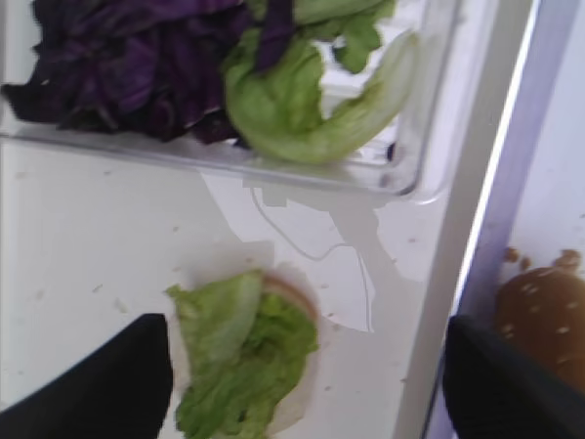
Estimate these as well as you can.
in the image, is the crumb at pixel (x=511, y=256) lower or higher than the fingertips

The crumb at pixel (x=511, y=256) is higher in the image.

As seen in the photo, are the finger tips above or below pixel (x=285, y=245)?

In the photo, the finger tips are below pixel (x=285, y=245).

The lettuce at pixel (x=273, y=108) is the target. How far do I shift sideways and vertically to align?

Approximately 15 mm to the left and 40 mm up.

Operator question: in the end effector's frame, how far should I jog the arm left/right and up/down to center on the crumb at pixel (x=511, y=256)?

The sideways and vertical offset from the gripper's axis to the crumb at pixel (x=511, y=256) is 108 mm to the right and 37 mm down.

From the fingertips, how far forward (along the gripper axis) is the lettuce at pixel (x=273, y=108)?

About 131 mm along the axis.

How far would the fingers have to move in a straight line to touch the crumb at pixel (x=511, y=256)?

I'd put it at 172 mm.

